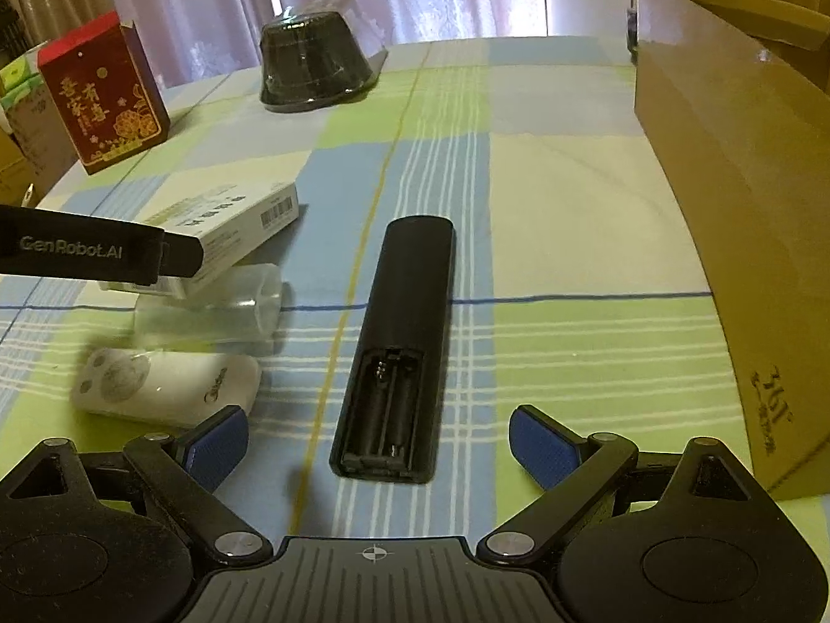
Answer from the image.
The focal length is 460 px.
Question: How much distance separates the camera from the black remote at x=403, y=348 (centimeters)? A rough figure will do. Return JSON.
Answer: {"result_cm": 20}

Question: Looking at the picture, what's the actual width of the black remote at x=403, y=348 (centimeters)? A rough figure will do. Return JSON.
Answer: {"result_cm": 4}

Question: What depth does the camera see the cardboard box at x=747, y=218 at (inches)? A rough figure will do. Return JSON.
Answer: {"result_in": 6}

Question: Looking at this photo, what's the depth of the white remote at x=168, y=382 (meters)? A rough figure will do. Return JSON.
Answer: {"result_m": 0.20}

